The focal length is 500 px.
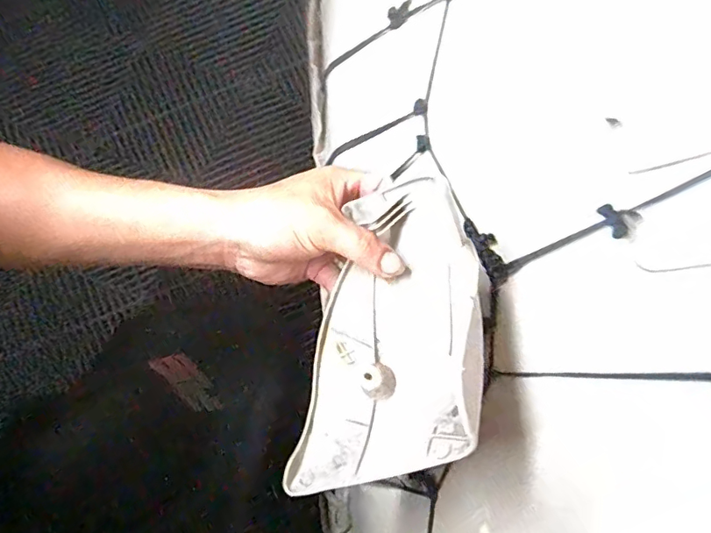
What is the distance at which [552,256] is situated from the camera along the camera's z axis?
1.249 ft

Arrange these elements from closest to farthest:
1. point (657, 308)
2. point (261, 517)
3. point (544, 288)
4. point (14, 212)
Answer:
point (14, 212)
point (657, 308)
point (544, 288)
point (261, 517)

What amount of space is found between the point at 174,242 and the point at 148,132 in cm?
60.5

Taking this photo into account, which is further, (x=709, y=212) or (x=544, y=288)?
(x=544, y=288)

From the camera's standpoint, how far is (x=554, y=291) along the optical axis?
0.38 meters

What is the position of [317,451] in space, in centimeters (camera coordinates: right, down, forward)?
(-2.5, 11.7, 31.4)

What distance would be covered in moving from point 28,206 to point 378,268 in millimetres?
227

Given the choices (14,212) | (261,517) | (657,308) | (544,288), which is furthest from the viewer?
(261,517)

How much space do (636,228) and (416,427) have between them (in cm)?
19.9

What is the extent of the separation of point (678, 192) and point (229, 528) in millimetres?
462

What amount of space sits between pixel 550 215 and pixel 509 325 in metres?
0.09

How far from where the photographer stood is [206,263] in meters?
0.33

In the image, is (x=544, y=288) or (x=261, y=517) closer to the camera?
(x=544, y=288)

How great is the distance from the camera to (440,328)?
32.3cm

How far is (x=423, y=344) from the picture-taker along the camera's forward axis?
0.32 meters

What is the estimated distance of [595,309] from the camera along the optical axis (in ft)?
1.18

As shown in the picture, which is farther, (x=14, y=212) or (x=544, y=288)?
(x=544, y=288)

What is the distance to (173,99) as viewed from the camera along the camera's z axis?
0.83 m

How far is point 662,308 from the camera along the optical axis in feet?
1.09

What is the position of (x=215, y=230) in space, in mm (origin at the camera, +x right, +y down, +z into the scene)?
(-91, -23, 314)

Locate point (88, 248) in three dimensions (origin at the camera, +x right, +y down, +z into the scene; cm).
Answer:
(-17.7, -1.2, 31.9)

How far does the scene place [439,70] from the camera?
45.7 centimetres

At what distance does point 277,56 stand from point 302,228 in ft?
2.07
